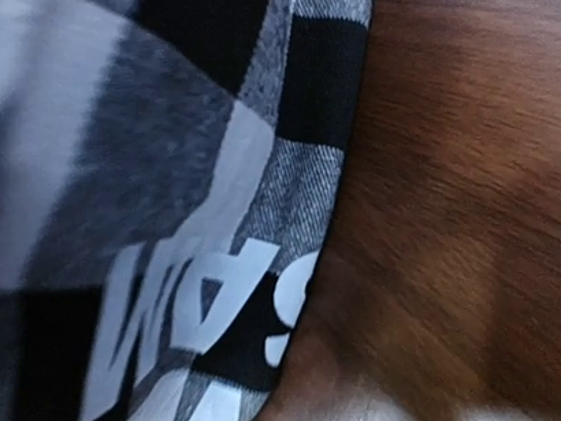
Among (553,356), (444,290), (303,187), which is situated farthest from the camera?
(303,187)

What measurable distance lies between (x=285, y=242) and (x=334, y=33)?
0.195ft

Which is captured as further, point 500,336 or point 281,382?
point 281,382

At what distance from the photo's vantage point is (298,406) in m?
0.128

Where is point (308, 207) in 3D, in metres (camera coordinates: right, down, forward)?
(0.008, -0.001, 0.125)

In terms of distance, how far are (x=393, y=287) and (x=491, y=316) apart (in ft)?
0.089

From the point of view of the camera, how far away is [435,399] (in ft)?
0.325

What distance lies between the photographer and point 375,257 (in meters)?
0.118

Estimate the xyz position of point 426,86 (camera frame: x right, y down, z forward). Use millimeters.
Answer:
(38, -32, 113)

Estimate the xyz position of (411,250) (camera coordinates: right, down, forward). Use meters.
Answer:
(0.032, 0.010, 0.111)

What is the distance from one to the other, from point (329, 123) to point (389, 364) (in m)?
0.065

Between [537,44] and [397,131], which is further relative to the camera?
[397,131]

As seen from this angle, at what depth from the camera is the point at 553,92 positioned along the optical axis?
8.9 cm

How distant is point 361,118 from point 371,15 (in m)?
0.033

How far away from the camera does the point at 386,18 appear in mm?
125

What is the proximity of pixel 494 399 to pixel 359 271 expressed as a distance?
0.160 feet

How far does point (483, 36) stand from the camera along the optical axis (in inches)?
4.03

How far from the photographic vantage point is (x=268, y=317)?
0.128 metres

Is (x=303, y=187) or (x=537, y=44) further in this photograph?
(x=303, y=187)

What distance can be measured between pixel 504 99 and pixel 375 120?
3.7cm

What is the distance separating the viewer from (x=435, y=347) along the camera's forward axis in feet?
0.334

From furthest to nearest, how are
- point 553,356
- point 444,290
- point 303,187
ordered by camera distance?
point 303,187 > point 444,290 > point 553,356

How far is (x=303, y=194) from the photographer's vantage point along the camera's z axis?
124 mm
